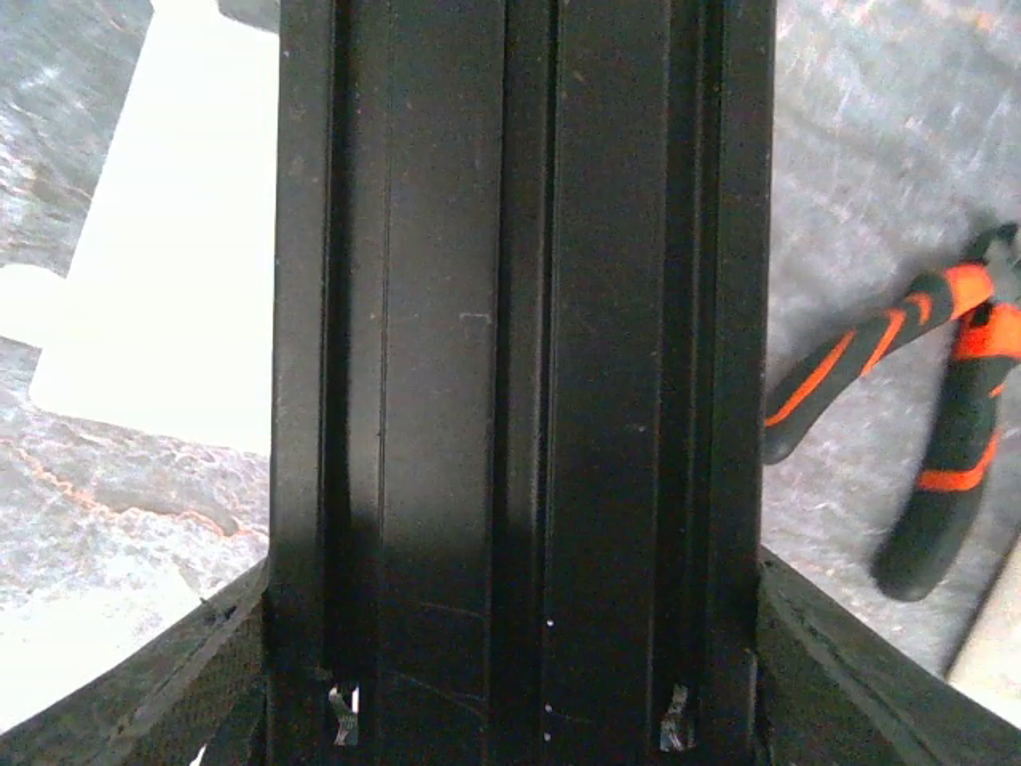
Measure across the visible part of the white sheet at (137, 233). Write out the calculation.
Real size ≈ 11.7 cm
Edge pixels: (133, 428), (142, 45)
Size in pixels = √((142 - 133)² + (428 - 45)²) = 383 px
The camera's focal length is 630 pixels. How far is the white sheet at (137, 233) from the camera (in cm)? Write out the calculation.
Distance from the camera = focal length × real size / size in pixels = 630 × 11.7 / 383 = 19.2 cm
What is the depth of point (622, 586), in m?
0.075
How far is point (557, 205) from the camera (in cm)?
7.8
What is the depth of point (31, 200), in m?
0.179
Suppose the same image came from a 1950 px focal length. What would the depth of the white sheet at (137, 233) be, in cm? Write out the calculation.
Distance from the camera = focal length × real size / size in pixels = 1950 × 11.7 / 383 = 59.6 cm
